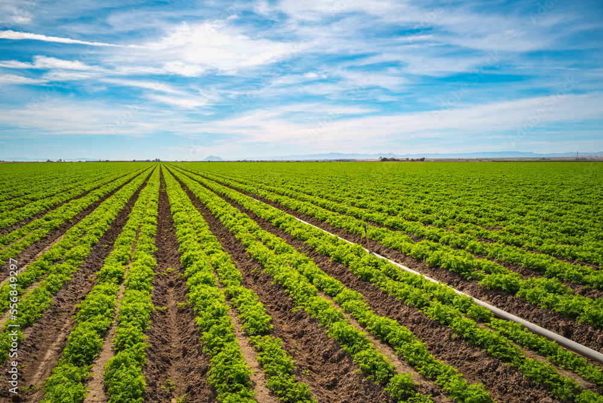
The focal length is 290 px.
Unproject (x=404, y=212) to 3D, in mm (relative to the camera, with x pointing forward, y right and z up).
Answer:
(20750, 7391, -819)

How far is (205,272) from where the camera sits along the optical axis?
11094mm

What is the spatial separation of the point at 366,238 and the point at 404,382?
380 inches

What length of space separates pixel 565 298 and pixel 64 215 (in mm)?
27424

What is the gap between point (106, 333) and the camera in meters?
7.82

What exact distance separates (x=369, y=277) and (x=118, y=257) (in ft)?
35.3

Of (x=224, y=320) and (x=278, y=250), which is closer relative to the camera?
(x=224, y=320)

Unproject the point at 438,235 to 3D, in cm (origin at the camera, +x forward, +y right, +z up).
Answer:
(1519, 718, -177)

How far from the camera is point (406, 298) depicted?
30.3 ft

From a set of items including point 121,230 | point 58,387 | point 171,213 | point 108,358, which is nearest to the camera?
point 58,387

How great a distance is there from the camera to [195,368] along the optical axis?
696 cm

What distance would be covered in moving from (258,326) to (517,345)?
6463 mm

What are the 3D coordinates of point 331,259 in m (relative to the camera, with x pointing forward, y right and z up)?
(12.98, 1.33, -2.59)

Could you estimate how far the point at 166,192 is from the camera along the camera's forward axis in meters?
35.8

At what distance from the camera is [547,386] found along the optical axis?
233 inches

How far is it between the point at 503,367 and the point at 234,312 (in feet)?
23.3

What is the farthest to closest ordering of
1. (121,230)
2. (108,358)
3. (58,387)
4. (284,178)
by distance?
(284,178) → (121,230) → (108,358) → (58,387)

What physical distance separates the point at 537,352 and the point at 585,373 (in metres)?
0.85

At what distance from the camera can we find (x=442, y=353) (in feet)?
23.7

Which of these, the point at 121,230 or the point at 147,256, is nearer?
the point at 147,256

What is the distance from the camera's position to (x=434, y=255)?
1200 cm

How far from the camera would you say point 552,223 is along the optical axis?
17297 millimetres

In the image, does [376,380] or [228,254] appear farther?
[228,254]
